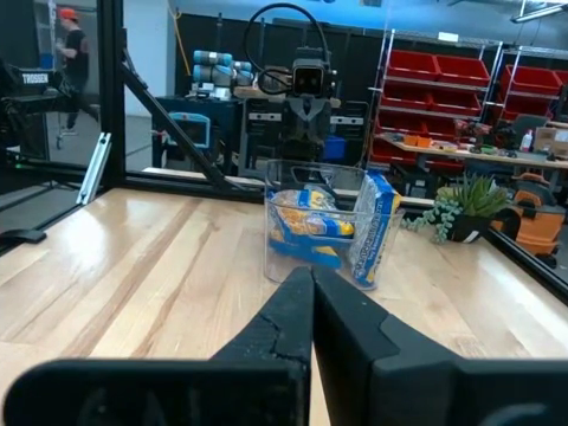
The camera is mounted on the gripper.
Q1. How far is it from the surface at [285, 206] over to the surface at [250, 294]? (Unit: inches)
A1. Estimated: 4.3 inches.

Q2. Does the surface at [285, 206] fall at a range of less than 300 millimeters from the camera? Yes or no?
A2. No

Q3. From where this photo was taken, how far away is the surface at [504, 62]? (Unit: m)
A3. The surface at [504, 62] sits about 3.874 meters away.

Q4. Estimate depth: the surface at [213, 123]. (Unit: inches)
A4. Roughly 109.2 inches from the viewpoint.

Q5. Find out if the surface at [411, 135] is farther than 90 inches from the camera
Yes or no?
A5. Yes

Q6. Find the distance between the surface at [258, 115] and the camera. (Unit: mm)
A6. Its depth is about 578 millimeters.

